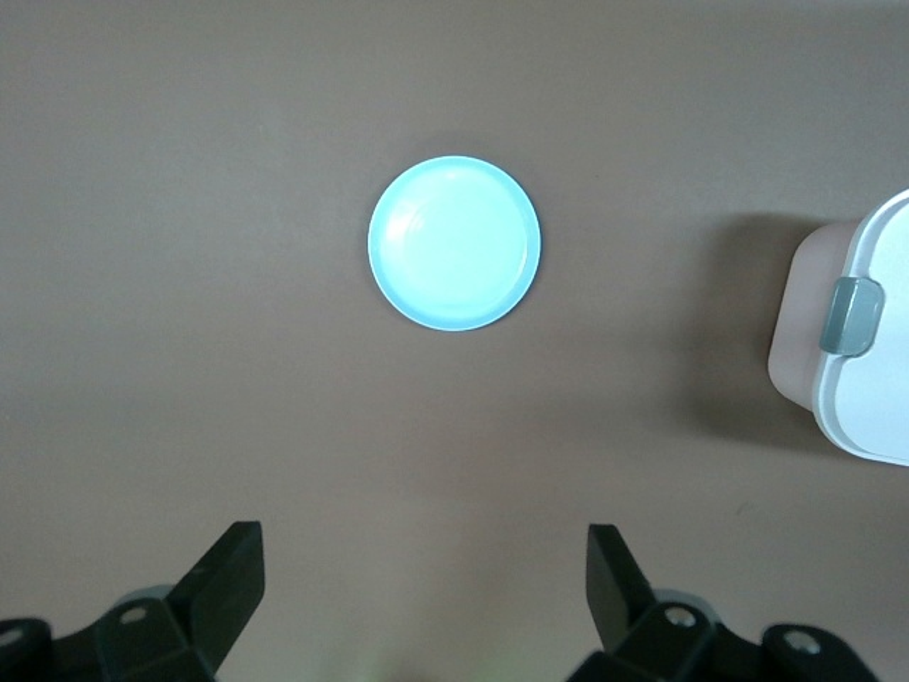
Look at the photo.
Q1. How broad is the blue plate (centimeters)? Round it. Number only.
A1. 19

